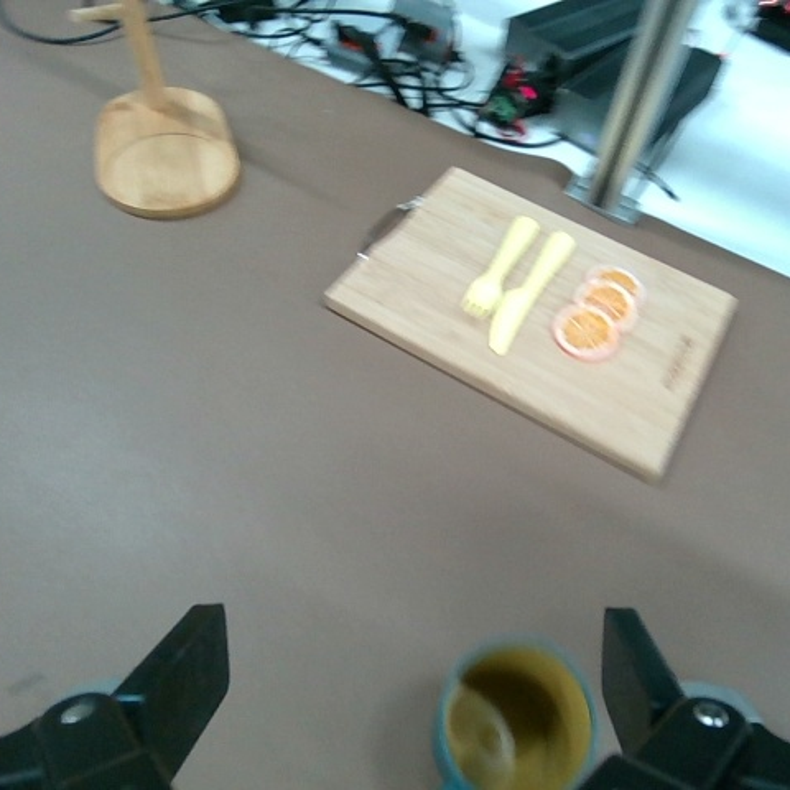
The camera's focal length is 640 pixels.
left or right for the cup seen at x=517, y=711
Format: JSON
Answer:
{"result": "right"}
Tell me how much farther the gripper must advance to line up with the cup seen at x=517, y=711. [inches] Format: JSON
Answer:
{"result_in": 7.7}
